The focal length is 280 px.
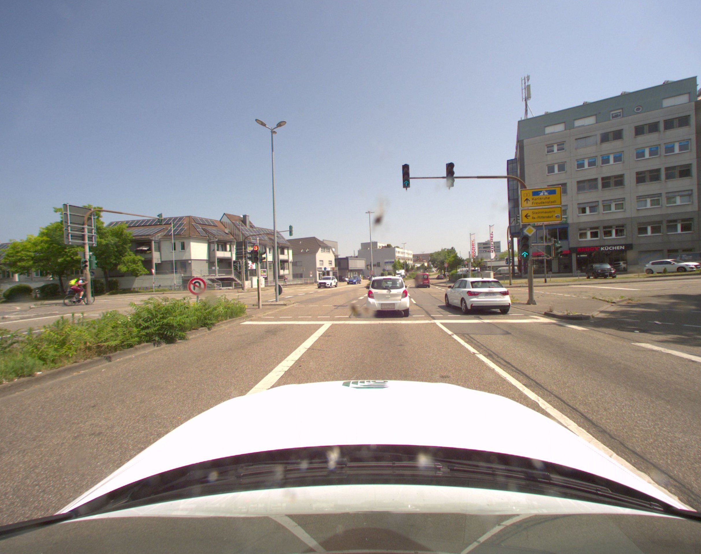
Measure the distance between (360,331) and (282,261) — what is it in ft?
180

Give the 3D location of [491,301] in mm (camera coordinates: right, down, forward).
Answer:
(5125, 866, 9944)

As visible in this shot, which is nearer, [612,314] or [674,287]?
[612,314]

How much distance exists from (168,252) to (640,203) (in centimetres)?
6486

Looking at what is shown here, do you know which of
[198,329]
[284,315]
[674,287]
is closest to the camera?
[198,329]

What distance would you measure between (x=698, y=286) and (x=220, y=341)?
91.7ft

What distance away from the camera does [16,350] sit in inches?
194

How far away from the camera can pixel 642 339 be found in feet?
19.9

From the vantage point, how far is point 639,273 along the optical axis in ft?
104

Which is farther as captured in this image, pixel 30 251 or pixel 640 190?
pixel 30 251

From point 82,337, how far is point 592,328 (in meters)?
12.0

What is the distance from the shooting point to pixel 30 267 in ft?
123

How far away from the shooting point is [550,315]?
32.2 ft

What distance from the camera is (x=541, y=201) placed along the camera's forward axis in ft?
42.4

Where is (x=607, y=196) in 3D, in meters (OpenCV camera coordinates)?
(33.88, -10.42, 35.47)

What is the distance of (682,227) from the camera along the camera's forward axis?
106 ft

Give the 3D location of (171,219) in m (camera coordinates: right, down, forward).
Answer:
(-28.40, -9.09, 45.68)

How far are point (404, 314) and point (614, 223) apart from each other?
4183 centimetres

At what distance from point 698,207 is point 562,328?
43.7 meters

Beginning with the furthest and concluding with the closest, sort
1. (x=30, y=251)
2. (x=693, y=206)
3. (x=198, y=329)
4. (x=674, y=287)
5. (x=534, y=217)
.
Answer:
(x=30, y=251)
(x=693, y=206)
(x=674, y=287)
(x=534, y=217)
(x=198, y=329)

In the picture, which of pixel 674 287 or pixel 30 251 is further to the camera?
pixel 30 251

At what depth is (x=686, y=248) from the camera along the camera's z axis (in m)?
32.2

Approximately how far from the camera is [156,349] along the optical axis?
6.42 m
